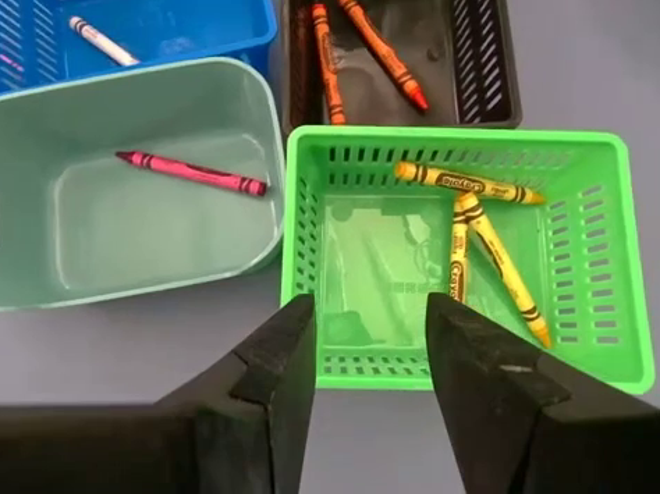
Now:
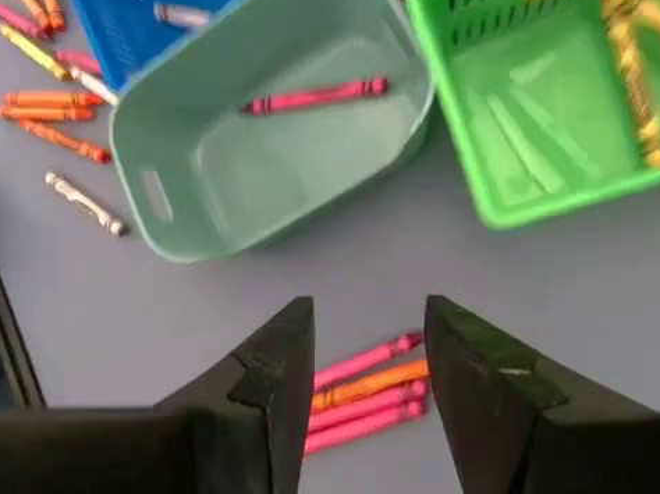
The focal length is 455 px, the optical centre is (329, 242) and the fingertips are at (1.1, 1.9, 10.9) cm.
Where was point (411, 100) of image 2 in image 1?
[276, 218]
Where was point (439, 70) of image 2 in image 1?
[292, 207]
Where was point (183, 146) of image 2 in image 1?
[43, 171]
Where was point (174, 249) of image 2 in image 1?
out of view
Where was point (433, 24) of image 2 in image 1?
[310, 165]
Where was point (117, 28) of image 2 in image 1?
[16, 22]
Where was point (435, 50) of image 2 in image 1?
[297, 189]
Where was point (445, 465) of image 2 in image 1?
out of view
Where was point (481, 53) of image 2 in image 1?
[351, 200]
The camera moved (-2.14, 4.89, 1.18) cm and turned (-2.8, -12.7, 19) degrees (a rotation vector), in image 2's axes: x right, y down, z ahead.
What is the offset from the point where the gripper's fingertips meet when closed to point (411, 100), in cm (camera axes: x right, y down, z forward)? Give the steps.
Match in image 1: (276, 218)
Lens distortion: small
With the camera's turn undone = (276, 218) rotated by (2.8, 12.7, -19) degrees = (367, 198)
Parallax in y = 198 - 100 = 98 px
Pixels from centre = 198 - 242 = -44 px
Depth = (focal length * move down - pixels from centre * move ahead) / parallax = (455 * 4.89 - (-44) * 1.18) / 98 = (2224.95 - (-51.92)) / 98 = 2276.87 / 98 = 23.2 cm
Right of the camera = (x - centre x) * depth / focal length = (411 - 329) * 23.2 / 455 = 4.2 cm
Down from the camera = (y - centre y) * depth / focal length = (100 - 242) * 23.2 / 455 = -7.2 cm
From the fingertips = (right, down, depth) - fingertips = (4.2, -7.2, 23.2) - (1.1, 1.9, 10.9) = (3.1, -9.1, 12.3) cm
Would closing now pinch that exact spot? no
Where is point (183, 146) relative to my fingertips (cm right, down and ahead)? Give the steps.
Match in image 1: (43, 171)
Lens distortion: small
With the camera's turn undone = (43, 171) rotated by (2.8, 12.7, -19) degrees = (156, 229)
Parallax in y = 229 - 146 = 83 px
Pixels from centre = 229 - 242 = -13 px
Depth = (focal length * move down - pixels from centre * move ahead) / parallax = (455 * 4.89 - (-13) * 1.18) / 83 = (2224.95 - (-15.34)) / 83 = 2240.29 / 83 = 27.0 cm
Right of the camera = (x - centre x) * depth / focal length = (183 - 329) * 27.0 / 455 = -8.7 cm
Down from the camera = (y - centre y) * depth / focal length = (146 - 242) * 27.0 / 455 = -5.7 cm
From the fingertips = (right, down, depth) - fingertips = (-8.7, -5.7, 27.0) - (1.1, 1.9, 10.9) = (-9.8, -7.6, 16.1) cm
Would closing now pinch that exact spot? no
